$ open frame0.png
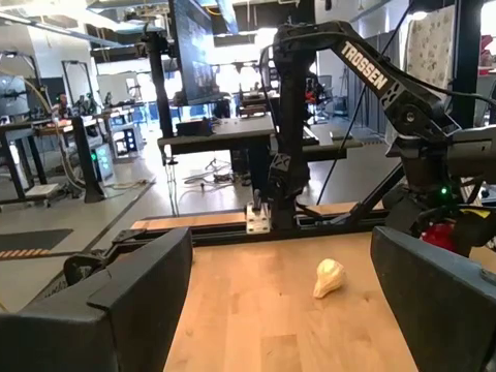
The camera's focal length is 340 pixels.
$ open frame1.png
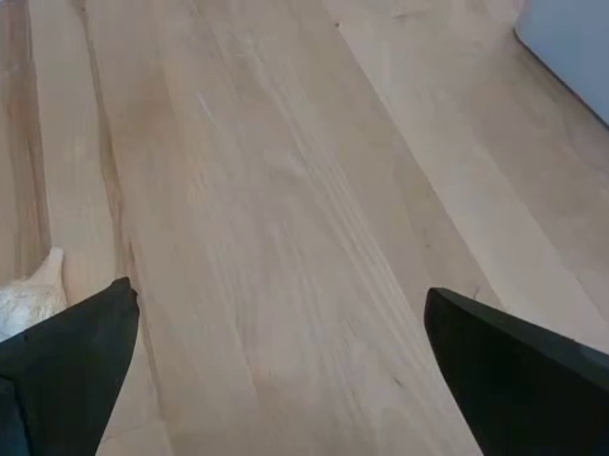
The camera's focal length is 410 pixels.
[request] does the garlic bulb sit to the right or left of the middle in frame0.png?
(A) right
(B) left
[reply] (A)
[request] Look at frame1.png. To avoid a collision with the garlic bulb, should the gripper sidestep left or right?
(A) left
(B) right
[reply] (B)
